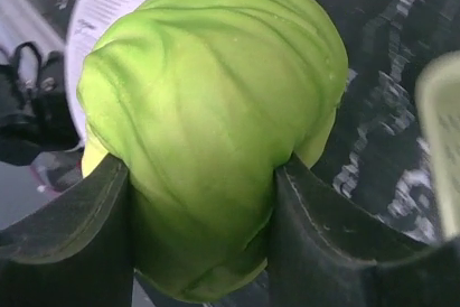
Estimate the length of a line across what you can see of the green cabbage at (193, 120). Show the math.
True span ≈ 5.6 cm
Endpoints: (84, 65), (279, 164)
Apparent span = √((279 − 84)² + (164 − 65)²) = 219 px
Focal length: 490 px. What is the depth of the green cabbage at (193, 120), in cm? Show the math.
Depth = focal length × true span ÷ apparent span = 490 × 5.6 ÷ 219 = 12.5 cm
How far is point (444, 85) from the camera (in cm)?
22.4
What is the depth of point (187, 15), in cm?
13.2
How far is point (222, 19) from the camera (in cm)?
12.9
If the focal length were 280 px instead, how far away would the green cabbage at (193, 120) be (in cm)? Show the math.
Depth = focal length × true span ÷ apparent span = 280 × 5.6 ÷ 219 = 7.2 cm
